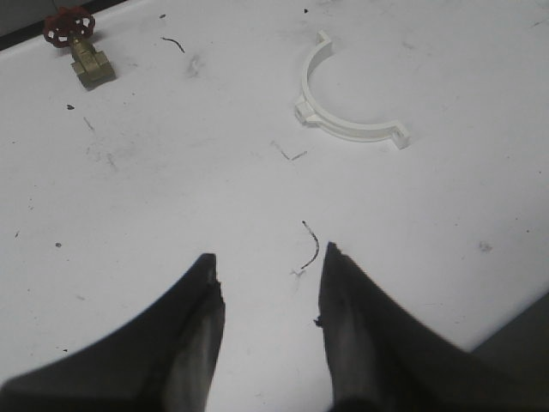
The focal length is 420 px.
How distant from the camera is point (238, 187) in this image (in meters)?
0.37

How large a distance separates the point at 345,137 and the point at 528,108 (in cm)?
18.3

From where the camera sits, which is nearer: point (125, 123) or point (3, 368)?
point (3, 368)

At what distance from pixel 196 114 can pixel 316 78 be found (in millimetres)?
128

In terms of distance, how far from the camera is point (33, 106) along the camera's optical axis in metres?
0.42

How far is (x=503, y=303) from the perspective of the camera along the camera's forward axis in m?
0.33

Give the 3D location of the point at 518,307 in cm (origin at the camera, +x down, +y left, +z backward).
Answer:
(9.2, -18.6, -32.4)

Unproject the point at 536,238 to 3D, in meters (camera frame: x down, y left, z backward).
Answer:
(0.042, -0.215, -0.349)

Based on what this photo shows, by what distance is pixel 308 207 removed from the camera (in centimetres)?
36.5

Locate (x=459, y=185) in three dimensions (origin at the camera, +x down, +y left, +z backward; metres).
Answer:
(-0.001, -0.162, -0.373)

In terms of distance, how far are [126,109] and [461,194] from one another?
323 millimetres

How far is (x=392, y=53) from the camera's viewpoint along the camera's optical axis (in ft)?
1.46

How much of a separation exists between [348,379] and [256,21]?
44.0 cm

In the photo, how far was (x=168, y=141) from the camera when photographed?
39.8 cm

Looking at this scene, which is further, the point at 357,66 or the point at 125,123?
the point at 357,66

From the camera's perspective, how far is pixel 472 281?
1.095 ft

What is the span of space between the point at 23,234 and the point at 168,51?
22.9cm

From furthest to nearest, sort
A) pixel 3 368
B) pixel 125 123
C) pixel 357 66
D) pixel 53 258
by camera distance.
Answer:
pixel 357 66 > pixel 125 123 > pixel 53 258 > pixel 3 368

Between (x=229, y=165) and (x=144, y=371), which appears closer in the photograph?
(x=144, y=371)

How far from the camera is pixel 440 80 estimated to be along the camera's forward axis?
428mm

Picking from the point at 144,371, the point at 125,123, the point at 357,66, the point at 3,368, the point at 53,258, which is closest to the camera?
the point at 144,371

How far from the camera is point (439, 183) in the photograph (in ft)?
1.23

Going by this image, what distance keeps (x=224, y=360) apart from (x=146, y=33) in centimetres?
34.7
